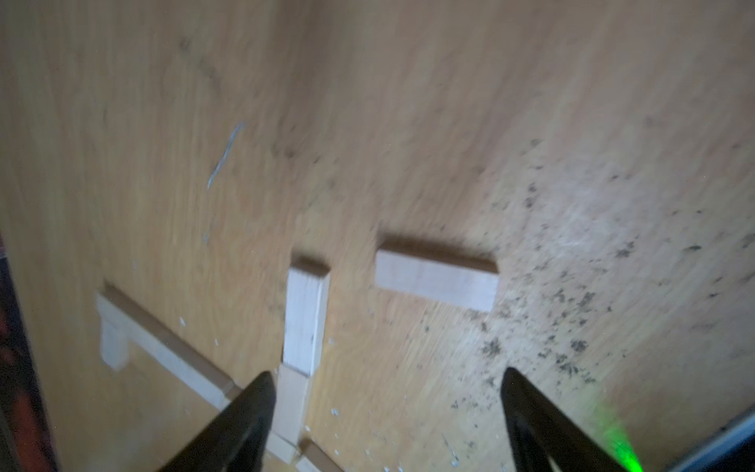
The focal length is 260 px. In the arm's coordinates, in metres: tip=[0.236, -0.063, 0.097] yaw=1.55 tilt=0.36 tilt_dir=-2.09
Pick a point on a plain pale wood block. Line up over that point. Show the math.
Plain pale wood block: pixel (460, 286)
Going straight down, the gripper lands at: (419, 287)
Error right in the image ≈ 0.024 m
Error up in the image ≈ 0.004 m
Image right, in the arm's axes = (cos(yaw), sin(yaw)) = (cos(1.55), sin(1.55)) = (0.021, 1.000)
Image up, in the arm's axes = (-sin(yaw), cos(yaw)) = (-1.000, 0.021)
Move = error right * image right + error up * image up = 0.024 * (0.021, 1.000) + 0.004 * (-1.000, 0.021) = (-0.003, 0.024) m
Goal = tip + move = (0.236, -0.063) + (-0.003, 0.024) = (0.233, -0.039) m
Length of the move = sqrt((-0.003)^2 + 0.024^2) = 0.024 m
Lined up before the move (within 0.02 m)? 0.024 >= 0.02, so no
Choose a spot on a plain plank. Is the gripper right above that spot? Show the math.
Plain plank: pixel (292, 389)
Going straight down, the gripper lands at: (419, 287)
Error right in the image ≈ -0.109 m
Error up in the image ≈ -0.114 m
Image right, in the arm's axes = (cos(yaw), sin(yaw)) = (cos(1.55), sin(1.55)) = (0.021, 1.000)
Image up, in the arm's axes = (-sin(yaw), cos(yaw)) = (-1.000, 0.021)
Move = error right * image right + error up * image up = -0.109 * (0.021, 1.000) + (-0.114) * (-1.000, 0.021) = (0.112, -0.111) m
Goal = tip + move = (0.236, -0.063) + (0.112, -0.111) = (0.348, -0.174) m
Length of the move = sqrt(0.112^2 + (-0.111)^2) = 0.158 m
Lined up (within 0.02 m)? 0.158 >= 0.02, so no
